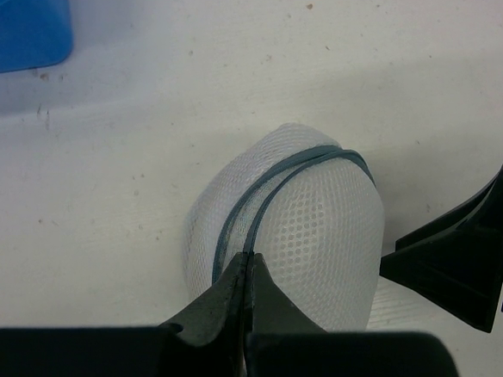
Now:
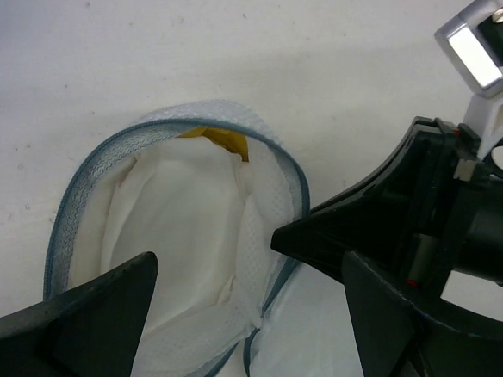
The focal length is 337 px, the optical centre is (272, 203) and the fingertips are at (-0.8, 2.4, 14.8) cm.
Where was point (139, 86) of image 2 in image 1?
[233, 120]
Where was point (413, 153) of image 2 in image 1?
[498, 191]
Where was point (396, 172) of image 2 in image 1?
[484, 208]
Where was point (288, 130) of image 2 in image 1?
[372, 154]
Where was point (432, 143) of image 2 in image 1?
out of view
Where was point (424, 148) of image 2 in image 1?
out of view
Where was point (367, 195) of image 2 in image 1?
[460, 230]
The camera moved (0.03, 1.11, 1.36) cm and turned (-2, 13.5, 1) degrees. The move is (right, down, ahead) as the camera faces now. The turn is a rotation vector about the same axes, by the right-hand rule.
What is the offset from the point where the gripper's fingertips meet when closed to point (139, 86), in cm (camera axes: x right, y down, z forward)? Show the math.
Match in image 1: (233, 120)
Lens distortion: small
Corrected for the turn = (233, 120) rotated by (2, -13.5, -1) degrees = (146, 104)
Shift in y = 104 - 86 = 18 px
Pixels from centre = 104 - 203 = -99 px
Depth = (focal length * move down - pixels from centre * move ahead) / shift = (337 * 1.11 - (-99) * 1.36) / 18 = (374.07 - (-134.64)) / 18 = 508.71 / 18 = 28.3 cm
Right of the camera: about -11.3 cm
Down from the camera: about -9.9 cm
From the fingertips = (right, down, depth) - fingertips = (-11.3, -9.9, 28.3) - (-0.8, 2.4, 14.8) = (-10.5, -12.3, 13.5) cm
Is that point where the fingertips would close? no
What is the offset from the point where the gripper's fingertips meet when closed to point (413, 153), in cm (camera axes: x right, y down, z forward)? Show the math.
Match in image 1: (498, 191)
Lens distortion: small
Corrected for the turn = (498, 191) rotated by (2, -13.5, -1) degrees = (397, 178)
Shift in y = 178 - 153 = 25 px
Pixels from centre = 178 - 203 = -25 px
Depth = (focal length * move down - pixels from centre * move ahead) / shift = (337 * 1.11 - (-25) * 1.36) / 25 = (374.07 - (-34)) / 25 = 408.07 / 25 = 16.3 cm
Right of the camera = (x - centre x) * depth / focal length = (413 - 272) * 16.3 / 337 = 6.8 cm
Down from the camera = (y - centre y) * depth / focal length = (153 - 203) * 16.3 / 337 = -2.4 cm
From the fingertips = (right, down, depth) - fingertips = (6.8, -2.4, 16.3) - (-0.8, 2.4, 14.8) = (7.6, -4.8, 1.5) cm
Is that point where the fingertips would close? no
